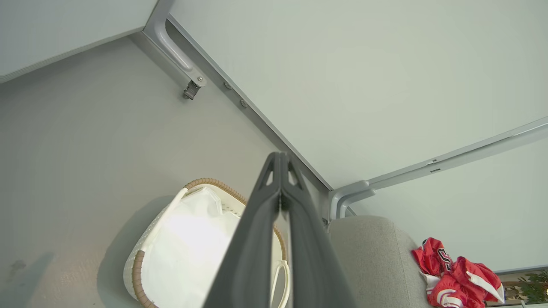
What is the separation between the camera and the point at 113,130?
46.1 cm

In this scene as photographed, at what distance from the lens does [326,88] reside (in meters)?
0.677

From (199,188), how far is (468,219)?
1.180 meters

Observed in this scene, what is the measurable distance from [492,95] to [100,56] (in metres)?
1.079

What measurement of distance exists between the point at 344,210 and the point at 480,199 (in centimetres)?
55.4

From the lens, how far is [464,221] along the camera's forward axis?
932mm

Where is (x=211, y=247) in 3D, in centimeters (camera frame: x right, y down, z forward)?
(-14.6, 23.2, 47.3)

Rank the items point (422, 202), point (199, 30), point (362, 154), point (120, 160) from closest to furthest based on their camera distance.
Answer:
point (120, 160) → point (199, 30) → point (362, 154) → point (422, 202)

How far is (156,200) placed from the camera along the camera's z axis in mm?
469

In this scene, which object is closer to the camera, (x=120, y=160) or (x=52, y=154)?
(x=52, y=154)

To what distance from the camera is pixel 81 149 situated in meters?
0.403

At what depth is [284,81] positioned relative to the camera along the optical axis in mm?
690

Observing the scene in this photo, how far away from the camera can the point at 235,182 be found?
2.173ft

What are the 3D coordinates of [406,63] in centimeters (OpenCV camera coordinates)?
(37.0, -23.7, 58.1)

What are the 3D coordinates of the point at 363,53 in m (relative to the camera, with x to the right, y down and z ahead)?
(0.250, -0.267, 0.587)

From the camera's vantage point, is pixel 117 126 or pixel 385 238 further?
pixel 385 238

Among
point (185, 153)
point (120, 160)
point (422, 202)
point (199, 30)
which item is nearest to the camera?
point (120, 160)

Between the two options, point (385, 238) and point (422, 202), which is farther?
point (422, 202)

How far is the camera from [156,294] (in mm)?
336

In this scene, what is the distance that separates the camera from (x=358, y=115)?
714 millimetres

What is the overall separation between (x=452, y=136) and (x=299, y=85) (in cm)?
54.9

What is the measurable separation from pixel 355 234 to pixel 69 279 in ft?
2.259

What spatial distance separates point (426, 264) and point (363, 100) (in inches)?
20.37
